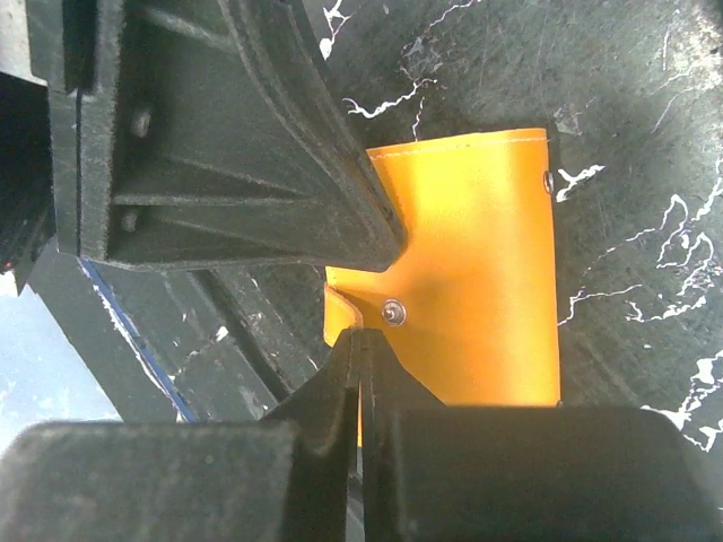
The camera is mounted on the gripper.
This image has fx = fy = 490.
Q1. distance camera the metal stud at (x=393, y=313)
Answer in millimeters.
A1. 154 millimeters

Q2. Let me know the depth of the spot at pixel (x=425, y=293). Answer in millimeters.
A2. 149 millimeters

Q3. Can you measure the spot at pixel (x=377, y=104) to the metal stud at (x=393, y=313), in millimeters?
A3. 75 millimeters

Q4. Which is the closer of the two, the spot at pixel (x=377, y=104) or the spot at pixel (x=599, y=517)?
A4. the spot at pixel (x=599, y=517)

Q5. Estimate how far from the lens the spot at pixel (x=181, y=250) is. Answer in millimeters.
A5. 123 millimeters

Q6. Could you estimate how far the spot at pixel (x=266, y=206) is from the camera, in millimeters?
A6. 122 millimeters

